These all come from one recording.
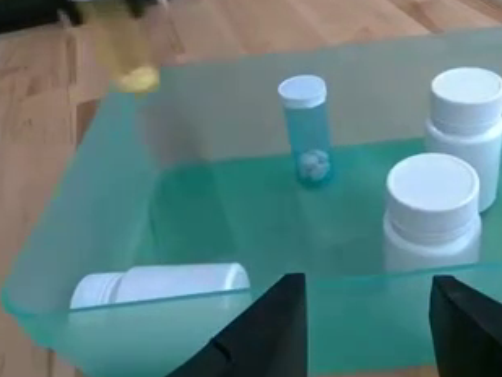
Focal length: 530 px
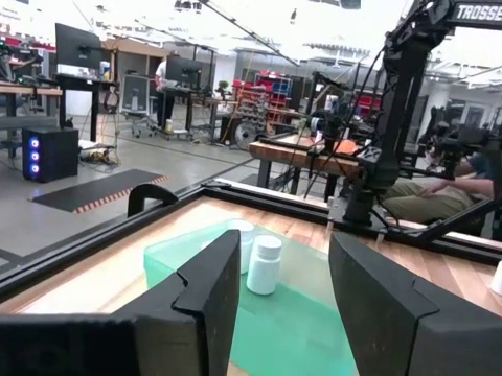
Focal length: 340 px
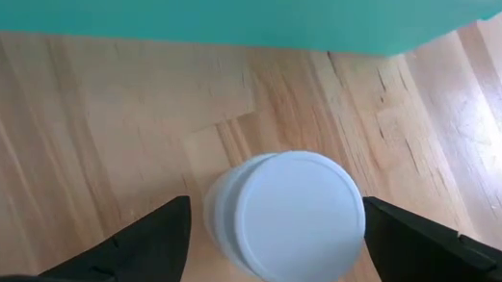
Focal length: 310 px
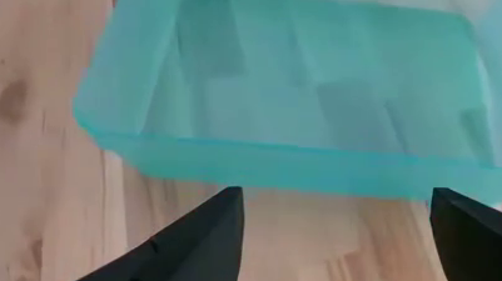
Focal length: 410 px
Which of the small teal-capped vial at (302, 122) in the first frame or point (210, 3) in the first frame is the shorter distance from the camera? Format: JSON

{"result": "small teal-capped vial at (302, 122) in the first frame"}

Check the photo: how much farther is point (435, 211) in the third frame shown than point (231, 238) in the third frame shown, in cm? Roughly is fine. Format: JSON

{"result_cm": 8}

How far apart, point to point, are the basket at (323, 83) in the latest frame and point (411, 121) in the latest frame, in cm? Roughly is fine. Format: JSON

{"result_cm": 7}

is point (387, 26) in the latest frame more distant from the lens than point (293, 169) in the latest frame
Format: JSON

{"result": true}

